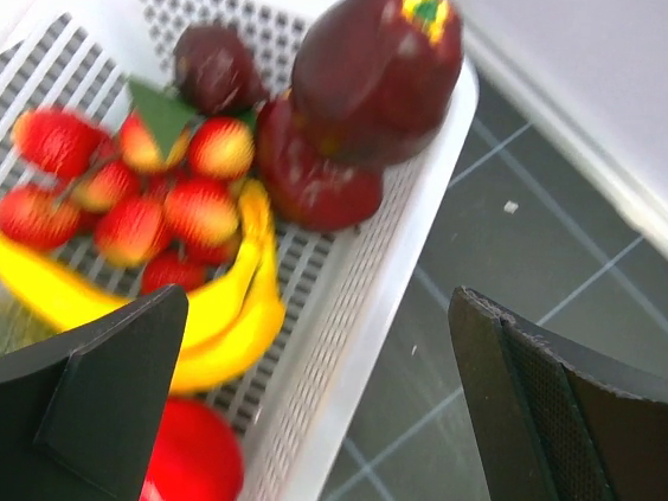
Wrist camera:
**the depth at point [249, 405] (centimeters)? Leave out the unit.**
29.2

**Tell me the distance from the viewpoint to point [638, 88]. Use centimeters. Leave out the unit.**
31.4

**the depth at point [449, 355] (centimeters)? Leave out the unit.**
30.0

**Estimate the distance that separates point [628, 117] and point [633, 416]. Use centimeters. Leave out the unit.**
33.1

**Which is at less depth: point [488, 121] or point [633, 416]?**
point [633, 416]

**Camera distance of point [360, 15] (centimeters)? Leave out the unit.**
17.8

